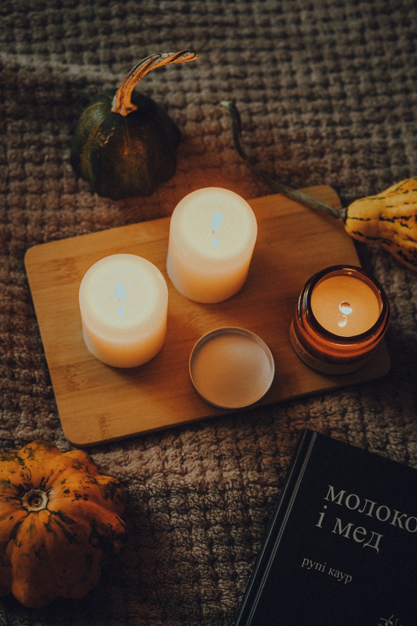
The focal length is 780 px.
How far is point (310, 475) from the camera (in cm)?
59.4
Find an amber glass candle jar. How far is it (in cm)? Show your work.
Pixel: (339, 320)
Opposite edges: (319, 371), (360, 267)
Size in the image = sqrt((360 - 319)**2 + (371 - 267)**2) = 112 px
Actual size ~ 8.9 cm
Depth = focal length * actual size / size in the image = 780 * 8.9 / 112 = 62.0 cm
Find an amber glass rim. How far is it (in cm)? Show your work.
Pixel: (347, 271)
Opposite edges: (300, 294), (389, 315)
Size in the image = sqrt((389 - 300)**2 + (315 - 294)**2) = 91 px
Actual size ~ 6.9 cm
Depth = focal length * actual size / size in the image = 780 * 6.9 / 91 = 59.1 cm
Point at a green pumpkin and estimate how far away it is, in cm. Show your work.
Pixel: (127, 137)
Opposite edges: (104, 196), (161, 52)
Size in the image = sqrt((161 - 104)**2 + (196 - 52)**2) = 155 px
Actual size ~ 12.8 cm
Depth = focal length * actual size / size in the image = 780 * 12.8 / 155 = 64.4 cm
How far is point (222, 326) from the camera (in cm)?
64.6
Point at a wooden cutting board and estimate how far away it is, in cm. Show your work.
Pixel: (187, 321)
Opposite edges: (50, 366), (357, 261)
Size in the image = sqrt((357 - 50)**2 + (366 - 261)**2) = 324 px
Actual size ~ 27.1 cm
Depth = focal length * actual size / size in the image = 780 * 27.1 / 324 = 65.2 cm
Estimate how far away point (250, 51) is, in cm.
73.8
